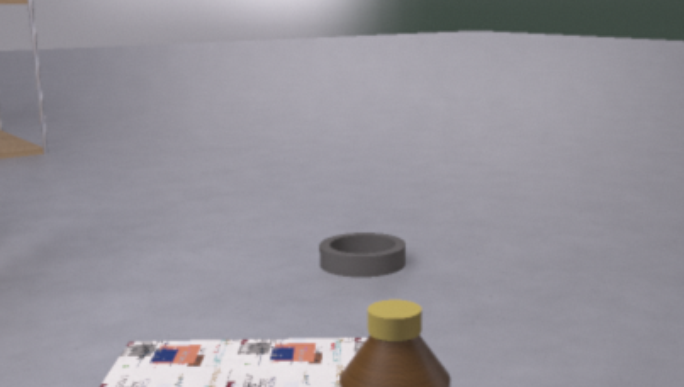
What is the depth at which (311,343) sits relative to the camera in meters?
0.75

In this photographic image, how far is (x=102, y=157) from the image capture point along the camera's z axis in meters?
1.72

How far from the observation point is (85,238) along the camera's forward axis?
115.2 cm

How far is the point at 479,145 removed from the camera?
1.79 m

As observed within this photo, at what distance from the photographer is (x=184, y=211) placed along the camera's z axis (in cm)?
128.5

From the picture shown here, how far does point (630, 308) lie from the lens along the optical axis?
0.86 meters

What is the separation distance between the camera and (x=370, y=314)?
482mm
